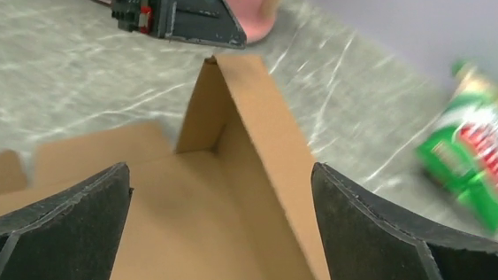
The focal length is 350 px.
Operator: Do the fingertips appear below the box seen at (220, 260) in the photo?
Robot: No
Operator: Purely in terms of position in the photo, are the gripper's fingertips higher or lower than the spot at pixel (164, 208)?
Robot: Higher
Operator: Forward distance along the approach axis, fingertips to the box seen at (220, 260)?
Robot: Roughly 0.064 metres
